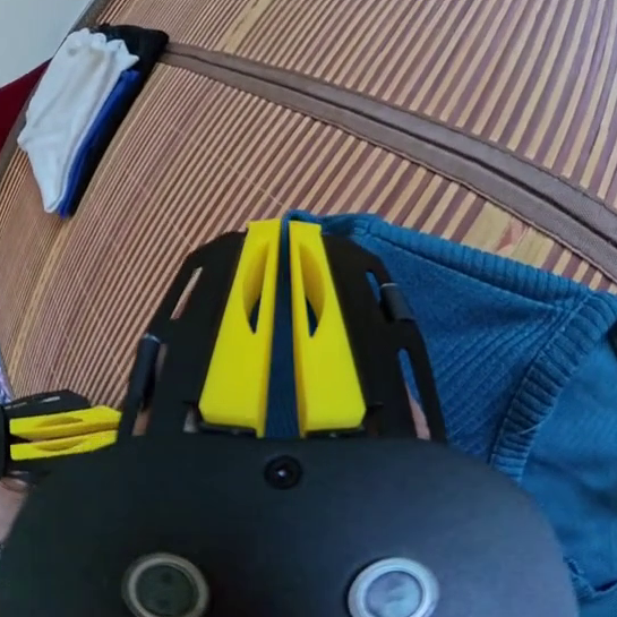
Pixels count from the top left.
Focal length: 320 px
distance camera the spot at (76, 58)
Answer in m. Roughly 0.366 meters.
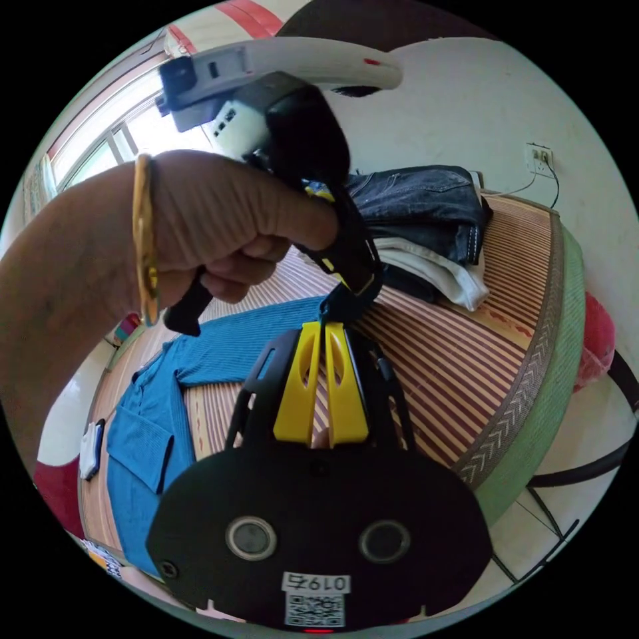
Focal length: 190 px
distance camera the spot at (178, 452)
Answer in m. Roughly 0.235 meters.
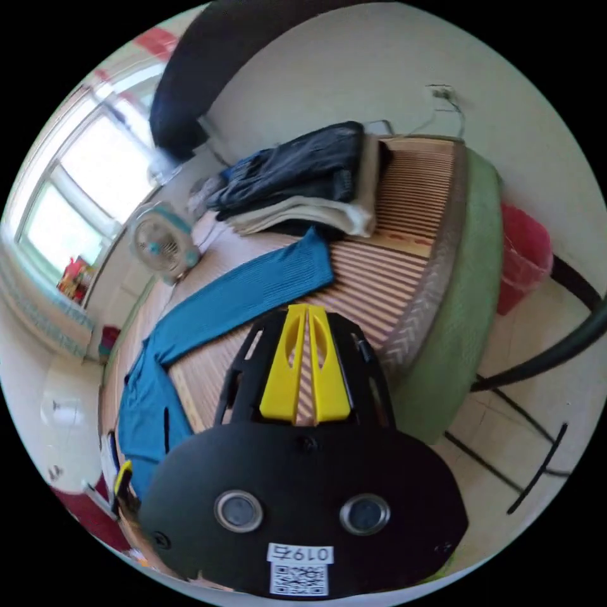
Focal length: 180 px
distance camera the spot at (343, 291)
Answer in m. Roughly 0.250 meters.
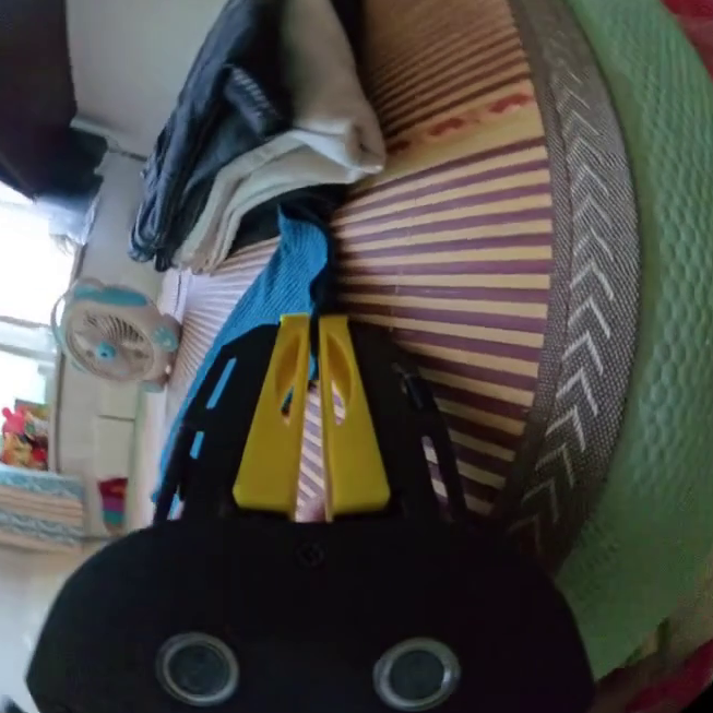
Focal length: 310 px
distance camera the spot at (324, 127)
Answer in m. Roughly 0.135 meters.
